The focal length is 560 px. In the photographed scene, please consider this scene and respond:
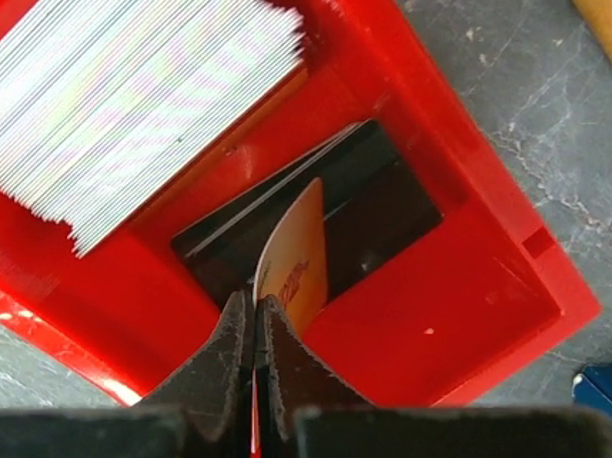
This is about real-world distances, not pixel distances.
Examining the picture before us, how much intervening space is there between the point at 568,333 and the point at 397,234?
0.075 metres

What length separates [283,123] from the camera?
20.4cm

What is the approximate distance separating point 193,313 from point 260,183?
5.4 centimetres

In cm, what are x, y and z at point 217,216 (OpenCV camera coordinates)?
(-3.4, -0.5, 21.0)

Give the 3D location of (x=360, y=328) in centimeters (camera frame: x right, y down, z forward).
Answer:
(2.0, 3.8, 21.2)

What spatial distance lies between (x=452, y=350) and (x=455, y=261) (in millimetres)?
36

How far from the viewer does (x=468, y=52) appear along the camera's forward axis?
0.210m

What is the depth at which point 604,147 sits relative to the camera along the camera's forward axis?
0.776 ft

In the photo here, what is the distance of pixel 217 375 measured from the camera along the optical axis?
8.9 centimetres

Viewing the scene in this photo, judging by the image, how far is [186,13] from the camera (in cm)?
13.6

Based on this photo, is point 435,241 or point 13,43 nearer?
point 13,43

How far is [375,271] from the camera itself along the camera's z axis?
228mm

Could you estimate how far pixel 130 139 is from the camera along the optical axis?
145 mm

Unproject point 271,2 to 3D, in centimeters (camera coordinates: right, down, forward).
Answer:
(-0.9, -5.8, 14.4)

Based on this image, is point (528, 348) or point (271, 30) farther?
point (528, 348)

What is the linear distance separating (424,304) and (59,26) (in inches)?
5.62

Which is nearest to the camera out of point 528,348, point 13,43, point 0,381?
point 13,43

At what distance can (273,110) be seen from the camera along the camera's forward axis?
20.1 cm

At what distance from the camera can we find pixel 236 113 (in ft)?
0.486

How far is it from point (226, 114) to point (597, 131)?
162 mm

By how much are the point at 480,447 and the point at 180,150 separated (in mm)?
129

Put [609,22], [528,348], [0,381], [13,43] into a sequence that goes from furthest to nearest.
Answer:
[0,381] > [609,22] > [528,348] > [13,43]

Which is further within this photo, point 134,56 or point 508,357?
point 508,357
